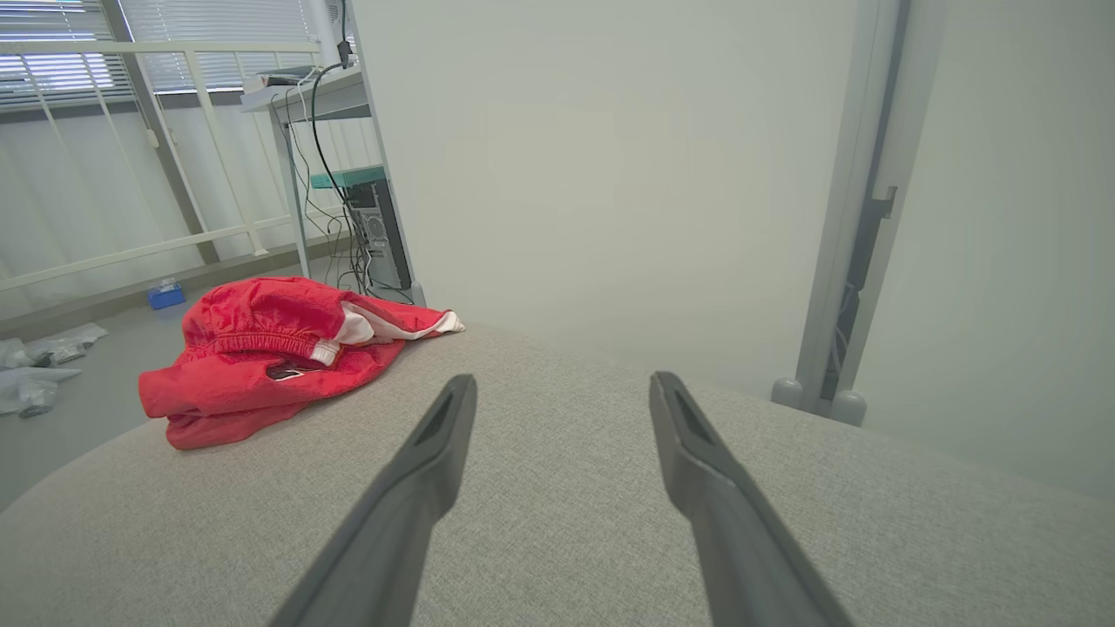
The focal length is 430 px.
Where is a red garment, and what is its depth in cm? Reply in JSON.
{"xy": [292, 340], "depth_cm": 38.5}
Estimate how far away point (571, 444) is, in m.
0.311
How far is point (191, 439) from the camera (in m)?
0.345
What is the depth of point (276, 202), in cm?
206.1
